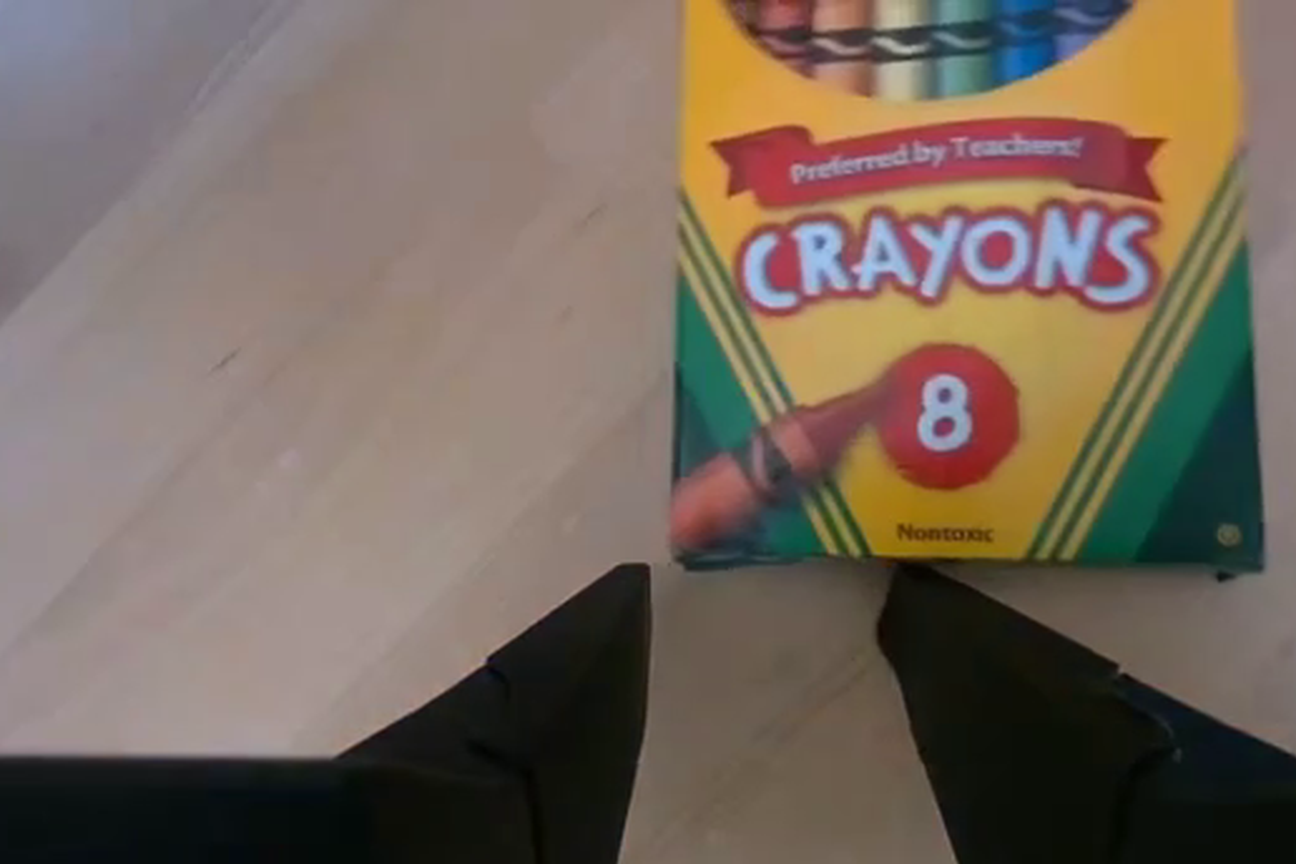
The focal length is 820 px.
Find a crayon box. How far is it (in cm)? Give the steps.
Location: (968, 350)
Edges: (679, 286), (1249, 286)
Apparent size = 1249 - 679 = 570 px
True size ≈ 6.8 cm
Distance = focal length · true size / apparent size = 820 · 6.8 / 570 = 9.8 cm
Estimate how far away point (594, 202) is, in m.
0.122
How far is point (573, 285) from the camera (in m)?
0.122
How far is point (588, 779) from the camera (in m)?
0.071
